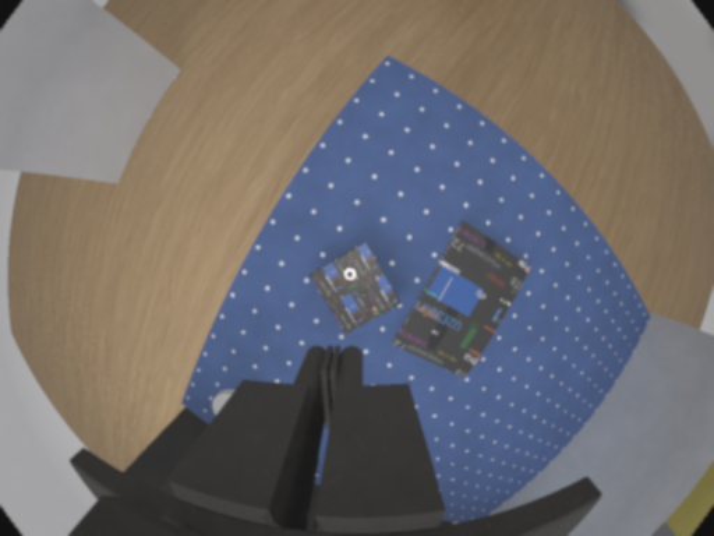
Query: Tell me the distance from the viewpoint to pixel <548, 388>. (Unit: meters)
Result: Roughly 0.397 meters
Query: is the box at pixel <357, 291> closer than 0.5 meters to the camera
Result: Yes
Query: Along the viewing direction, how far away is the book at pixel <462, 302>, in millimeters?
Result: Roughly 367 millimeters
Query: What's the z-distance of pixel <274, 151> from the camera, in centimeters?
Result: Roughly 124.0 centimeters
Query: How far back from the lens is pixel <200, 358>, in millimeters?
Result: Roughly 403 millimeters
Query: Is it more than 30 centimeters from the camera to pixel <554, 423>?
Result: Yes
